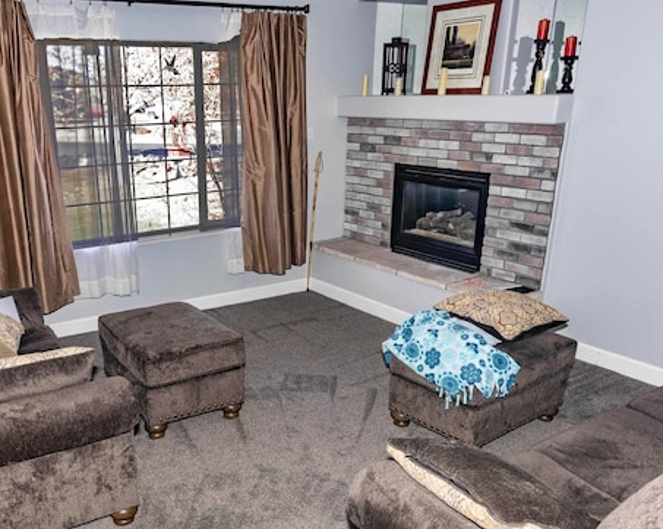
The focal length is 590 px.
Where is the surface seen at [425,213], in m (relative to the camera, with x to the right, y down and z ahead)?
(0.72, -0.40, 4.65)

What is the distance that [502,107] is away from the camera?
12.6ft

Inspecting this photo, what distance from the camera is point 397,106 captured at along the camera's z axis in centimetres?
448

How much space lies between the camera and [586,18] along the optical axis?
11.5ft

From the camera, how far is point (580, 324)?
3.92m

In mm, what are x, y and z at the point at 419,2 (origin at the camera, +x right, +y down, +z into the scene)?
(724, -2177, 4894)

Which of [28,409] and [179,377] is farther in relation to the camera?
[179,377]

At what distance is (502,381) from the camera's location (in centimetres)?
271

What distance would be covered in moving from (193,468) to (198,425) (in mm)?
366

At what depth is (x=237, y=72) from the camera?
171 inches

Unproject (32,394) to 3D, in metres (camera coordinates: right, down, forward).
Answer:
(-1.07, 0.46, 2.06)

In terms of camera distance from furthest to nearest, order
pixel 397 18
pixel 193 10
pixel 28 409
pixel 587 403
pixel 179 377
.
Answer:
pixel 397 18
pixel 193 10
pixel 587 403
pixel 179 377
pixel 28 409

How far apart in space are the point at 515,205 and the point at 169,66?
100 inches

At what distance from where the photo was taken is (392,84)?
15.6 feet

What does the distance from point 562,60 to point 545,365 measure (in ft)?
6.05

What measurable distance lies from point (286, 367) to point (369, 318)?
3.55 ft

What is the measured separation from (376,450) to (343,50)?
3280 millimetres

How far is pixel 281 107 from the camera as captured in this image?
4470 mm

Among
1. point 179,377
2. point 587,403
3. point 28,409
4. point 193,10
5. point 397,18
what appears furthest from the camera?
point 397,18

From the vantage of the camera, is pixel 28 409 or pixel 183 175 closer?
pixel 28 409

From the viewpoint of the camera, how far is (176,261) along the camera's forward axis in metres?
4.45

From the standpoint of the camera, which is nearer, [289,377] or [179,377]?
[179,377]

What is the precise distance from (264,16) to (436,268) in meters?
2.23
